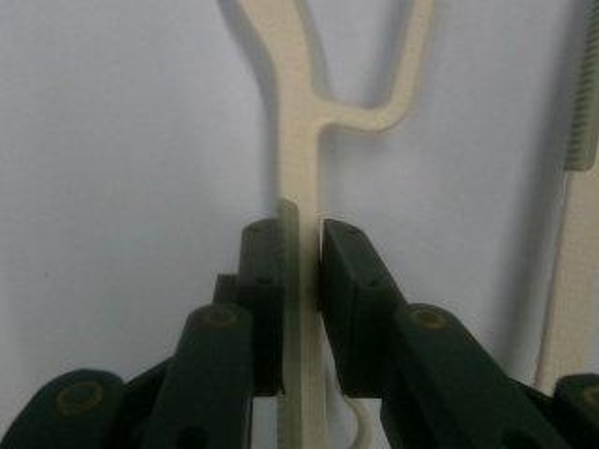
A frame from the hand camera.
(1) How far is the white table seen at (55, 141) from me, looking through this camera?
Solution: About 11.8 cm.
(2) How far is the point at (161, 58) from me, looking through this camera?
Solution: About 12.0 cm.
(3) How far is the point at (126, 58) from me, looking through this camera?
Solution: About 11.9 cm.
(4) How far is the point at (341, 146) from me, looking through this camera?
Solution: About 11.6 cm.
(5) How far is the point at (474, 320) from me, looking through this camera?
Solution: About 12.9 cm.
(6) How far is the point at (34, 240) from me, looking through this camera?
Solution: About 11.7 cm.
